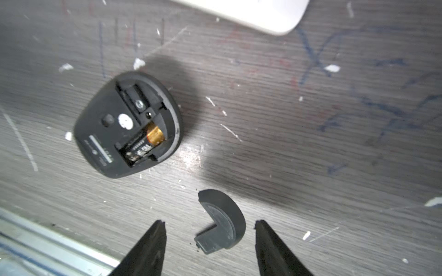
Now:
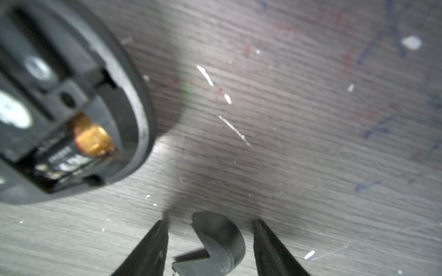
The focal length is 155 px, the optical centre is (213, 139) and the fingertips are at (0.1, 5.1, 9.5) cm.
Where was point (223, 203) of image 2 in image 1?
[229, 185]
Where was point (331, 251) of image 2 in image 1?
[325, 232]
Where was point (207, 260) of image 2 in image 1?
[215, 229]
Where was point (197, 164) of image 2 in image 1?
[209, 156]
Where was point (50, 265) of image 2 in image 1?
[115, 237]
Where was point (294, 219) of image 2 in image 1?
[285, 199]
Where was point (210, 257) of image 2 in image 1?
[217, 226]
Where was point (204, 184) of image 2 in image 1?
[215, 171]
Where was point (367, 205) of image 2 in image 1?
[343, 185]
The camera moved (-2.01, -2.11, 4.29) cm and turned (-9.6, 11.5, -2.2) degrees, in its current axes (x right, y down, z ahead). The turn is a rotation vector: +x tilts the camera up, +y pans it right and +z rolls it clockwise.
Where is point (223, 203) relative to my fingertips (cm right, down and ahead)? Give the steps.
Same point in image 1: (229, 185)
Lens distortion: small
With the camera's turn undone = (229, 185) rotated by (9.6, -11.5, 2.2) degrees = (196, 158)
Disparity in y = 158 - 203 = -45 px
Pixels from centre = 158 - 139 = 19 px
Depth = (focal length * move down - pixels from centre * move ahead) / disparity = (155 * (-2.11) - 19 * 4.29) / (-45) = (-327.05 - 81.51) / (-45) = -408.56 / (-45) = 9.1 cm
Right of the camera ~ 0.6 cm
Down from the camera ~ 3.5 cm
Offset = (right, down, depth) - fingertips = (0.6, 3.5, 9.1) - (0.1, 5.1, 9.5) = (0.5, -1.6, -0.4) cm
Is that point where the fingertips would close? maybe
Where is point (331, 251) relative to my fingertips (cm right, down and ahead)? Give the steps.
Same point in image 1: (325, 232)
Lens distortion: small
With the camera's turn undone = (325, 232) rotated by (9.6, -11.5, 2.2) degrees = (274, 195)
Disparity in x = 274 - 331 = -57 px
Pixels from centre = 274 - 213 = 61 px
Depth = (focal length * move right - pixels from centre * move ahead) / disparity = (155 * (-2.01) - 61 * 4.29) / (-57) = (-311.55 - 261.69) / (-57) = -573.24 / (-57) = 10.1 cm
Right of the camera ~ 7.8 cm
Down from the camera ~ 6.8 cm
Offset = (right, down, depth) - fingertips = (7.8, 6.8, 10.1) - (0.1, 5.1, 9.5) = (7.7, 1.7, 0.6) cm
Is that point where the fingertips would close? no
